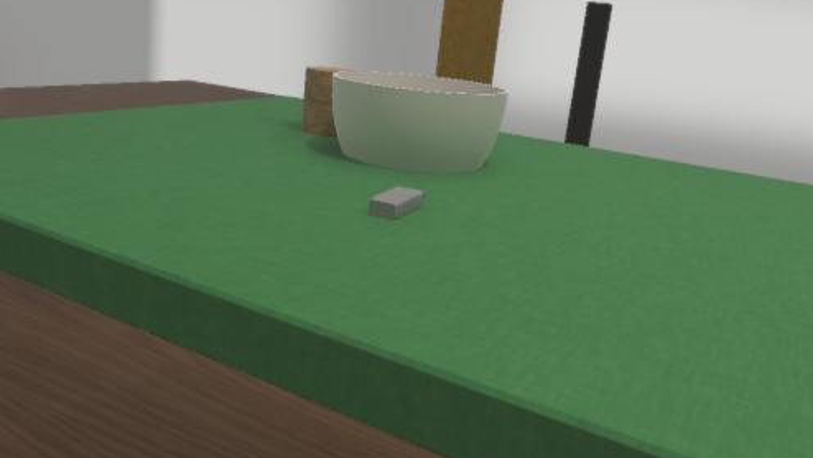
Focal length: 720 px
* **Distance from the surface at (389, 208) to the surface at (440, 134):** 13.4 cm
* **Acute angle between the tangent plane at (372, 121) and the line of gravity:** 10°
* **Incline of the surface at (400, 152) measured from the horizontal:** 71°
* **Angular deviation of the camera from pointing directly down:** 74°
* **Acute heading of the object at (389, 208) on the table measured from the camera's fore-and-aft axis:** 21°
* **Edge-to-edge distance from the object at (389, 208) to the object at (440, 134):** 7.8 cm
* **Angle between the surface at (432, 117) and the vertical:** 6°
